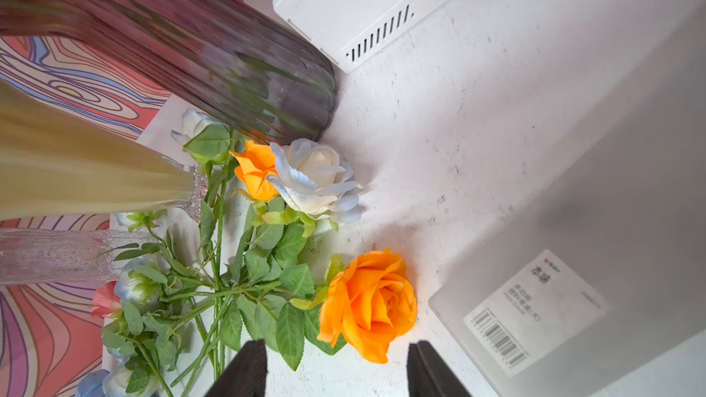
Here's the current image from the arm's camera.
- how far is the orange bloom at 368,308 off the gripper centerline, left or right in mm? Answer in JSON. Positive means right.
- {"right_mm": 16}
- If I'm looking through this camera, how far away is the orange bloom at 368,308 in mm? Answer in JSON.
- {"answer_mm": 165}
